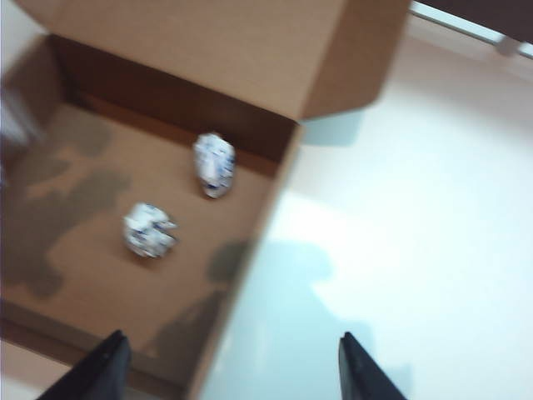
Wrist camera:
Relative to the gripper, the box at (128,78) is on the left.
